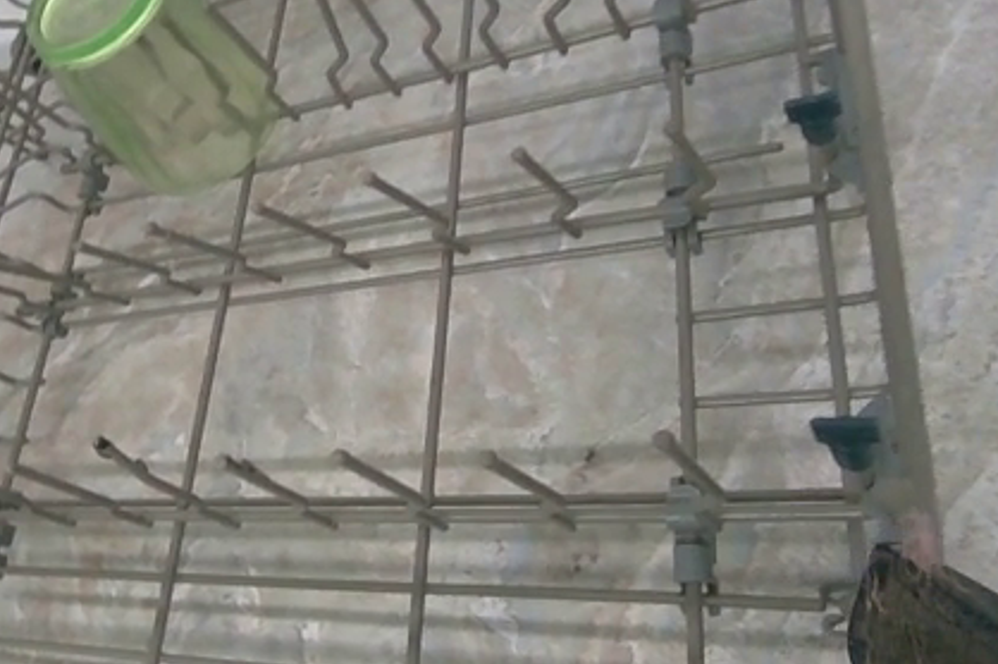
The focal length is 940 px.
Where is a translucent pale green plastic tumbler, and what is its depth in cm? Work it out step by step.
Location: (161, 77)
Edge pixels: (89, 126), (210, 10)
Apparent size = √((210 − 89)² + (126 − 10)²) = 168 px
Physical size ≈ 7.0 cm
Depth = focal length × physical size ÷ apparent size = 940 × 7.0 ÷ 168 = 39.2 cm
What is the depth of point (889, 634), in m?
0.09
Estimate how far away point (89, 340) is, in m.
0.49
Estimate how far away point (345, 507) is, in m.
0.37
